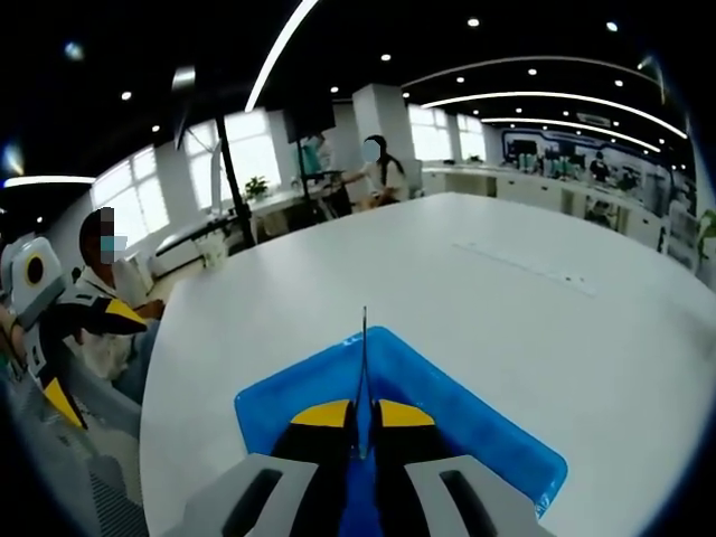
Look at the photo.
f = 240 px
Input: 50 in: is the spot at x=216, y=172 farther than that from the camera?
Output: no
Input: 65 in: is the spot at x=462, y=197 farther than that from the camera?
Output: no
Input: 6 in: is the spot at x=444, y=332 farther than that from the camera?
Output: yes
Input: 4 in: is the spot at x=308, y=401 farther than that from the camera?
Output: yes
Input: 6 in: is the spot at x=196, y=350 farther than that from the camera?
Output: yes
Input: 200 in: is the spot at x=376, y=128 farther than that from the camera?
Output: no
